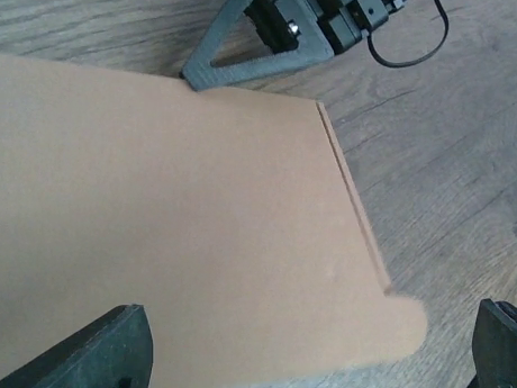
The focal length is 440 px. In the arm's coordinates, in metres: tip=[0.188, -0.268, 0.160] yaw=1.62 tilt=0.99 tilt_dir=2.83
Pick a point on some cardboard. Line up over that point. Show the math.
Cardboard: at (107, 188)
Where the gripper would land: (168, 364)
Offset right in the image ≈ -0.043 m
Offset up in the image ≈ 0.079 m
Image right, in the arm's axes = (cos(yaw), sin(yaw)) = (cos(1.62), sin(1.62)) = (-0.049, 0.999)
Image up, in the arm's axes = (-sin(yaw), cos(yaw)) = (-0.999, -0.049)
Move = offset right × image right + offset up × image up = -0.043 × (-0.049, 0.999) + 0.079 × (-0.999, -0.049) = (-0.077, -0.047) m
Goal = tip + move = (0.188, -0.268) + (-0.077, -0.047) = (0.111, -0.315) m
Length of the move = √((-0.077)² + (-0.047)²) = 0.090 m
Lined up before moving (within 0.02 m)? 0.090 ≥ 0.02, so no
